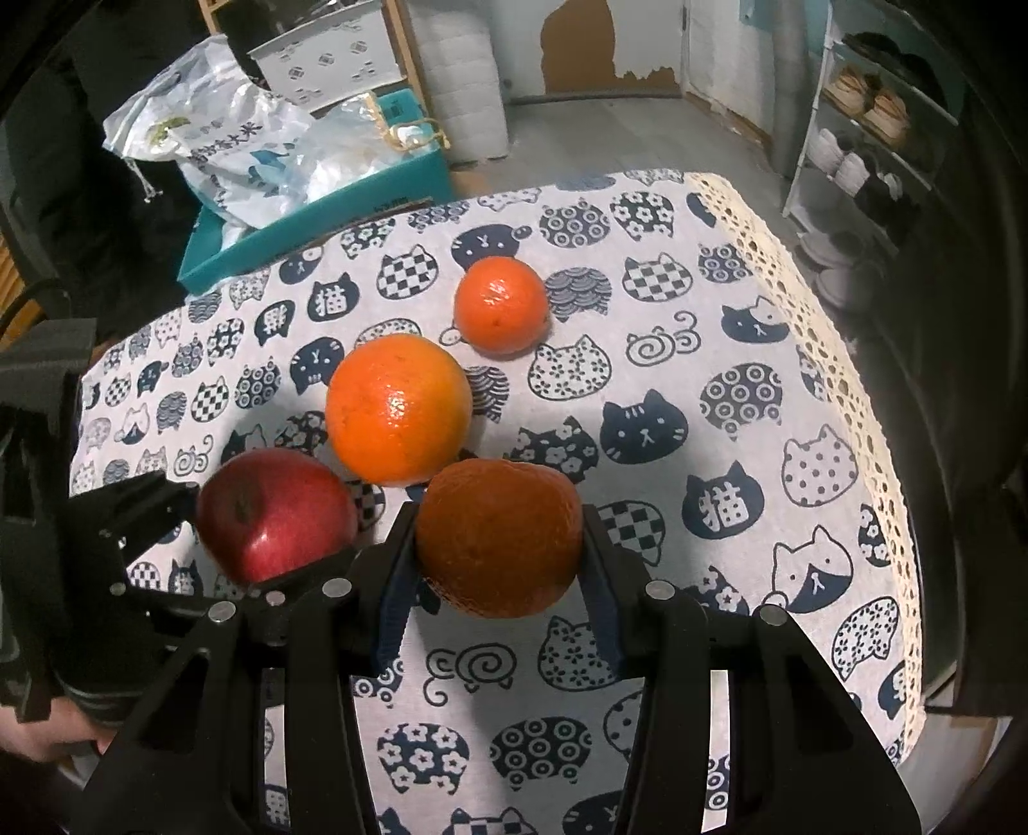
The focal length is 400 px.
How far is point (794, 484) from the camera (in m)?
0.138
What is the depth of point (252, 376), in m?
0.232
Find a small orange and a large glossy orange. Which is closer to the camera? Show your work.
Small orange: pixel (502, 306), depth ≈ 17.5 cm
Large glossy orange: pixel (399, 408), depth ≈ 14.7 cm
Compare the depths: 14.7 < 17.5
Closer: large glossy orange
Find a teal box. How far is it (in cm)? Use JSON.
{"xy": [309, 219], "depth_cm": 34.9}
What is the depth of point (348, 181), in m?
0.367
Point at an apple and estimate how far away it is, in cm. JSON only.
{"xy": [277, 511], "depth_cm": 13.4}
